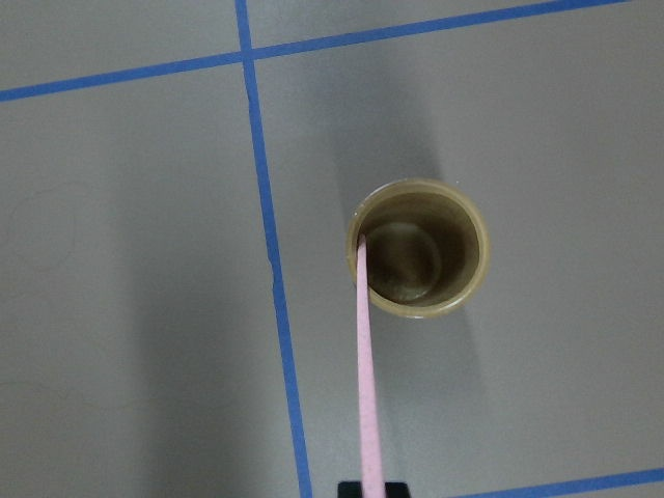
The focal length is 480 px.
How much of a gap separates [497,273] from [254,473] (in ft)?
0.846

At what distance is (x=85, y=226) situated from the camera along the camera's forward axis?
1.358 feet

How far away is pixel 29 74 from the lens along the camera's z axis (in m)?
0.427

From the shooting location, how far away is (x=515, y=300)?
0.393 meters

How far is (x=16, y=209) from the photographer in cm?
41.8

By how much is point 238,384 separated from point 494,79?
336 mm

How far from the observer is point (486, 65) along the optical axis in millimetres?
409

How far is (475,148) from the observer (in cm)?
40.4

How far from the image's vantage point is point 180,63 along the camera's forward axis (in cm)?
42.1

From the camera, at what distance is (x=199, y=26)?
424 millimetres

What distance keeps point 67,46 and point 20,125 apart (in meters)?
0.082

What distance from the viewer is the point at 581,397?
384 mm

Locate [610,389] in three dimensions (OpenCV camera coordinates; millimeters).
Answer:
(222, 114, 383)

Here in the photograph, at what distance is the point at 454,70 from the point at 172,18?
25.2 cm

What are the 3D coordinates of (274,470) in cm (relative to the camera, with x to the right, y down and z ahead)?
(-4.8, 18.2, 39.1)

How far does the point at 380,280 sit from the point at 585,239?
6.82 inches

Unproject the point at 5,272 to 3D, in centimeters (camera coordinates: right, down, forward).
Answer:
(-28.4, 2.2, 41.4)

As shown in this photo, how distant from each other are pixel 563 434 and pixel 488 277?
0.137 metres
